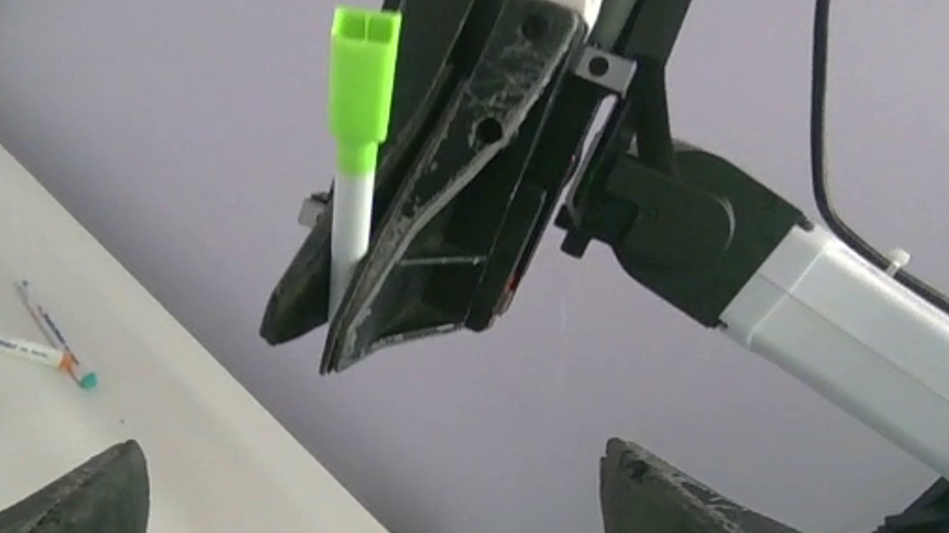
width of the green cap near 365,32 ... 0.5in
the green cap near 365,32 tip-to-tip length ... 1.3in
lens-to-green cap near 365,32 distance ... 6.2in
